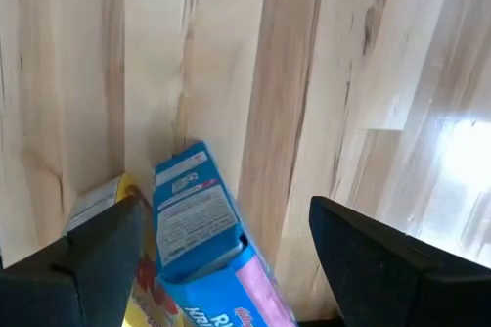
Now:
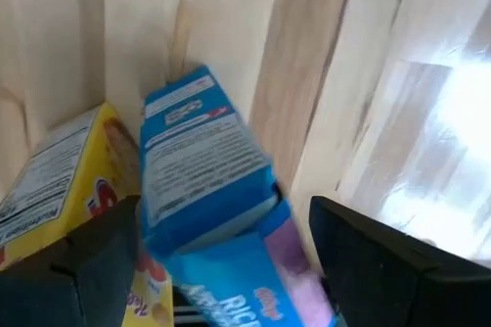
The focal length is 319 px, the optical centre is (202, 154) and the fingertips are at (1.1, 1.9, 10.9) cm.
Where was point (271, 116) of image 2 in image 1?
[257, 177]
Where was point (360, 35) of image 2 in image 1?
[322, 112]
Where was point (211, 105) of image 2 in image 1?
[204, 177]
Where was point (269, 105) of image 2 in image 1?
[255, 167]
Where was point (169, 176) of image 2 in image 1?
[175, 231]
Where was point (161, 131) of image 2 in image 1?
[169, 197]
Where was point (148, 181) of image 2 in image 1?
[160, 235]
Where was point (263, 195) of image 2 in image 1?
[234, 243]
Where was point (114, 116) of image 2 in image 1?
[133, 184]
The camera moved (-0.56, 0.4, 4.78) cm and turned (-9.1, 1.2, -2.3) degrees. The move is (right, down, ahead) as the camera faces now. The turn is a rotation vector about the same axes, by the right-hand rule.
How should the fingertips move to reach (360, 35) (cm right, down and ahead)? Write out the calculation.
Same point in image 1: (322, 112)
Lens distortion: small
Corrected for the turn = (322, 112) rotated by (9.1, -1.2, 2.3) degrees = (321, 64)
Disparity in x = 321 - 360 = -39 px
Pixels from centre = 321 - 202 = 119 px
Depth = (focal length × move right - pixels from centre × move ahead) / disparity = (319 × (-0.56) - 119 × 4.78) / (-39) = (-178.64 - 568.82) / (-39) = -747.46 / (-39) = 19.2 cm
Right of the camera ≈ 9.6 cm
Down from the camera ≈ -7.3 cm
Offset = (right, down, depth) - fingertips = (9.6, -7.3, 19.2) - (1.1, 1.9, 10.9) = (8.5, -9.2, 8.3) cm
If I closed now, would that point be between the fingertips? no
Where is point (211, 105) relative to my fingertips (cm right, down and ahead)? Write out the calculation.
Same point in image 1: (204, 177)
Lens distortion: small
Corrected for the turn = (204, 177) rotated by (9.1, -1.2, 2.3) degrees = (197, 126)
Disparity in y = 126 - 105 = 21 px
Pixels from centre = 126 - 154 = -28 px
Depth = (focal length × move down - pixels from centre × move ahead) / disparity = (319 × 0.4 - (-28) × 4.78) / 21 = (127.6 - (-133.84)) / 21 = 261.44 / 21 = 12.4 cm
Right of the camera = (x - centre x) × depth / focal length = (211 - 202) × 12.4 / 319 = 0.3 cm
Down from the camera = (y - centre y) × depth / focal length = (105 - 154) × 12.4 / 319 = -1.9 cm
Offset = (right, down, depth) - fingertips = (0.3, -1.9, 12.4) - (1.1, 1.9, 10.9) = (-0.8, -3.8, 1.5) cm
If I closed now, would that point be between the fingertips? no
